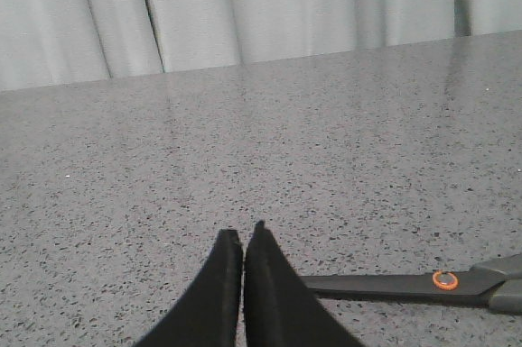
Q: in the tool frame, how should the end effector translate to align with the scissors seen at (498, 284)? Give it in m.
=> Right: 0.113 m, then down: 0.059 m
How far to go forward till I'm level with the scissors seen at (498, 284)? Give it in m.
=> 0.064 m
